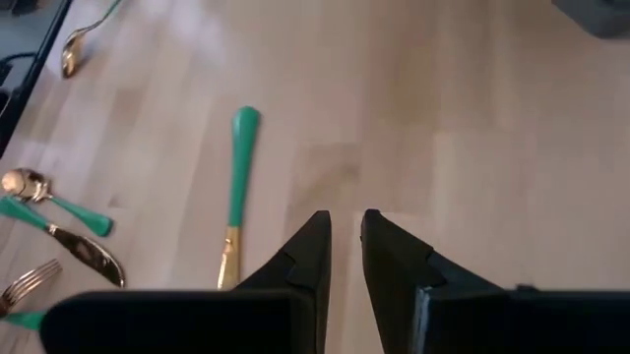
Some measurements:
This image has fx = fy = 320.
The distance from the camera to pixel <377, 168> is 8.4 inches.
The tabletop located at <492, 128> sits 7.7 inches from the camera.
Looking at pixel <132, 90> and the green-handled knife located at <236, 197>, the one further back is pixel <132, 90>.
The distance separating the tabletop located at <492, 128> and pixel <221, 228> is roughly 7.8 inches.
Pixel <139, 224> and pixel <535, 78> differ in depth, and the closer of them is pixel <535, 78>.
As the crow flies, pixel <132, 90> to the green-handled knife located at <236, 197> is 8.2 inches.
Seen from the camera, pixel <221, 228> lies at a depth of 9.6 inches.
